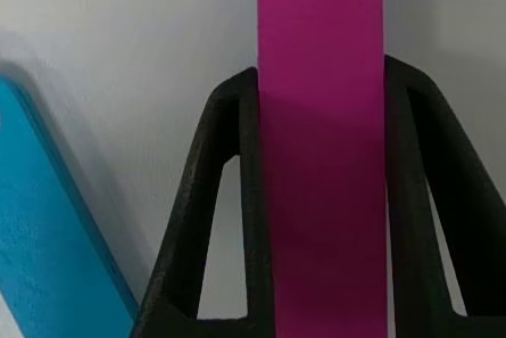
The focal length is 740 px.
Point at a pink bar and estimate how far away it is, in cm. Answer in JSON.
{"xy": [320, 43], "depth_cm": 11.2}
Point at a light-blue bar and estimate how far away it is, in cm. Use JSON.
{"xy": [28, 238], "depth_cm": 12.2}
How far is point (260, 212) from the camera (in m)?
0.099
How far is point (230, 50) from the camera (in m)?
0.129
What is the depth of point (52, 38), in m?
0.131
